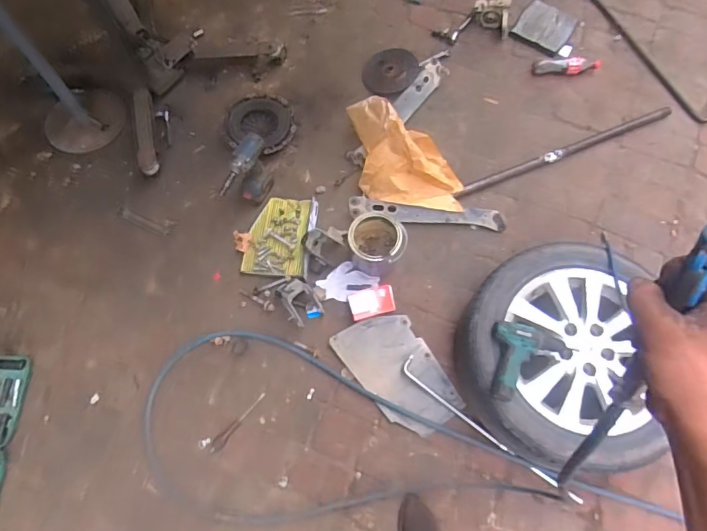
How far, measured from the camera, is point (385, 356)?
1.39 meters

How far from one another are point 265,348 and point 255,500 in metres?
0.40

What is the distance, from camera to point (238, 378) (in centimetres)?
141.2

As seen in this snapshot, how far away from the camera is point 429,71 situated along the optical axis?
5.243ft

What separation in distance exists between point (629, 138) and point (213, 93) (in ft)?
4.51

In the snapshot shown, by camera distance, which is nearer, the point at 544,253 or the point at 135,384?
the point at 544,253

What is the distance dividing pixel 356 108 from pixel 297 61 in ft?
1.42

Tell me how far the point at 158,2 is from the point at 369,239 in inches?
47.60

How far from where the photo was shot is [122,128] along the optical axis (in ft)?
5.38

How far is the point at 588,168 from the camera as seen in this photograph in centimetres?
151.5

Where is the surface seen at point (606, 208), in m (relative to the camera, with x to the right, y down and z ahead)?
(0.759, -0.170, 1.479)

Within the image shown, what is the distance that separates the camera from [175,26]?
1811 mm

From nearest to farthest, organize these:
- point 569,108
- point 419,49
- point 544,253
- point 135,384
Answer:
point 544,253 < point 135,384 < point 569,108 < point 419,49

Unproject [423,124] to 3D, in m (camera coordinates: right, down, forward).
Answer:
(0.226, -0.457, 1.593)

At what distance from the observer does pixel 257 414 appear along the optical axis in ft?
4.51

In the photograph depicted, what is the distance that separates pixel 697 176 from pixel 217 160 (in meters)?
1.47

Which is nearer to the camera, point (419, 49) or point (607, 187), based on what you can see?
point (607, 187)

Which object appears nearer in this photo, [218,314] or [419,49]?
[218,314]

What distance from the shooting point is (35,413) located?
1383mm

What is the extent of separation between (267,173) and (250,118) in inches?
9.58

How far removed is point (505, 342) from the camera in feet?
3.80

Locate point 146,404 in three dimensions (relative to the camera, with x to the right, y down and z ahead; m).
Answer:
(-0.591, 0.397, 1.403)

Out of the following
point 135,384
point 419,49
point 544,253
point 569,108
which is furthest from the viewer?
point 419,49
